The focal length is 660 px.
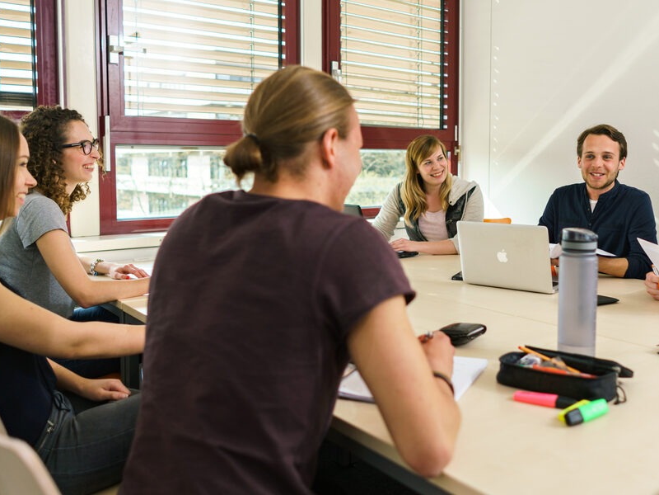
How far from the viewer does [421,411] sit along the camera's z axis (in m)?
0.89

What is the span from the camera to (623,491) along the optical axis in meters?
0.84

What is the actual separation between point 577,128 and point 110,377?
317 cm

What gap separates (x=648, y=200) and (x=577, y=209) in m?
0.33

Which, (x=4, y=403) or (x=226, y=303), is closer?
(x=226, y=303)

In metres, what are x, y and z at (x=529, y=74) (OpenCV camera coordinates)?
(1.37, -1.19, 4.41)

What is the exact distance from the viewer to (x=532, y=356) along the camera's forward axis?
131 cm

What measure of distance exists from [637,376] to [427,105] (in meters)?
3.89

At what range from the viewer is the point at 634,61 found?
146 inches

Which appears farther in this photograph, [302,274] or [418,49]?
[418,49]

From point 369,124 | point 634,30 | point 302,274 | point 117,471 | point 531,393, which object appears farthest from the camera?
point 369,124

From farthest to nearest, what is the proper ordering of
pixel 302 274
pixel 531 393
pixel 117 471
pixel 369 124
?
pixel 369 124, pixel 117 471, pixel 531 393, pixel 302 274

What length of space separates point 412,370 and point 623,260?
2.04 m

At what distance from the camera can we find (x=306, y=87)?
107 centimetres

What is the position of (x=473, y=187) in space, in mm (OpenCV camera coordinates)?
(820, -341, 3687)

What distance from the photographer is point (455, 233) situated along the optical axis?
3631 mm

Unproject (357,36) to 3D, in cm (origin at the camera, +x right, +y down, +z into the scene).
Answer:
(20, -145, 451)

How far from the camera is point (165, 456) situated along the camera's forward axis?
0.94m

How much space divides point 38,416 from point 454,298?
128cm

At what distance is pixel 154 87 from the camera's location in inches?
149

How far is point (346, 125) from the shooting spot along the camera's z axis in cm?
111

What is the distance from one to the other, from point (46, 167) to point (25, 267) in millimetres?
386

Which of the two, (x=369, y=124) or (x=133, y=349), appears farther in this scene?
(x=369, y=124)
